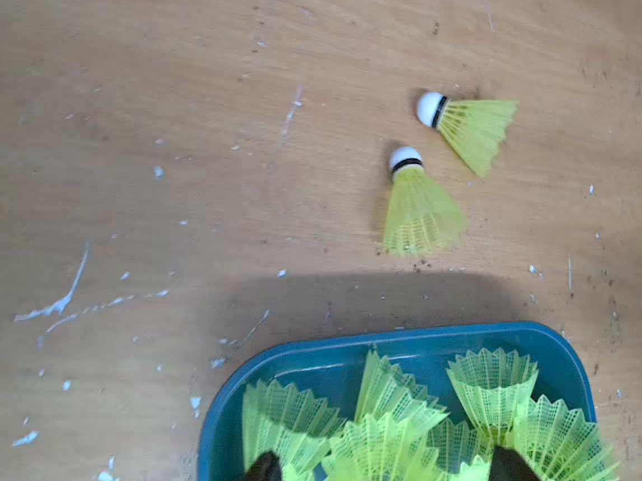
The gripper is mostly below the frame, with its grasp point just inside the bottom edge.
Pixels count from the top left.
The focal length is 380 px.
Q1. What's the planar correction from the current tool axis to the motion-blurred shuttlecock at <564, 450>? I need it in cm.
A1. The in-plane displacement from the gripper axis to the motion-blurred shuttlecock at <564, 450> amounts to 11.9 centimetres to the right and 12.4 centimetres down.

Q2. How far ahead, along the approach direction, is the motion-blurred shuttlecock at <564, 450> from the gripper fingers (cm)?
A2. Approximately 9.8 centimetres.

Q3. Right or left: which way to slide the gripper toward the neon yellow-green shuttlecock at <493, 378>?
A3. The neon yellow-green shuttlecock at <493, 378>? right.

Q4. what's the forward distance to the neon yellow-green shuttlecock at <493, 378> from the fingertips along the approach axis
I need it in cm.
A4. Approx. 13.2 centimetres.

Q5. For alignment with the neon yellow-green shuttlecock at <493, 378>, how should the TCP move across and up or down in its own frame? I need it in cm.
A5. Shift 7.9 centimetres to the right and 10.0 centimetres down.

